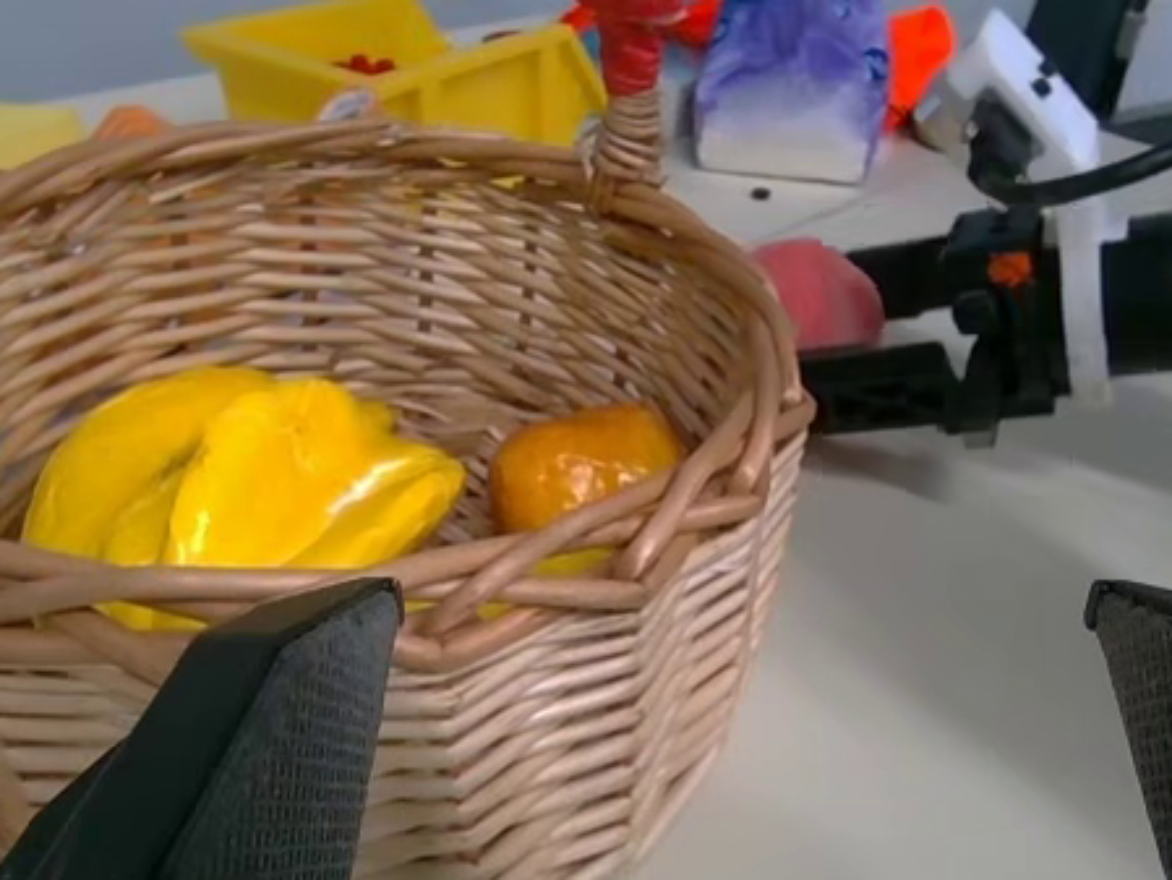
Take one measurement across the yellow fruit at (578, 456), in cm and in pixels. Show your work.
Actual size ≈ 4.7 cm
Opposite edges: (491, 496), (662, 418)
Size in the image = √((662 - 491)² + (496 - 418)²) = 188 px
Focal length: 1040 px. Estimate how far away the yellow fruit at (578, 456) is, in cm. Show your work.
Distance from the camera = focal length × actual size / size in the image = 1040 × 4.7 / 188 = 26.0 cm
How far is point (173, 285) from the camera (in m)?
0.277
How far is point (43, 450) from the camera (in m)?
0.257
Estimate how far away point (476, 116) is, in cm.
47.5
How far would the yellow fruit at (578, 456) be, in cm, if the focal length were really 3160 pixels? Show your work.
Distance from the camera = focal length × actual size / size in the image = 3160 × 4.7 / 188 = 79.0 cm
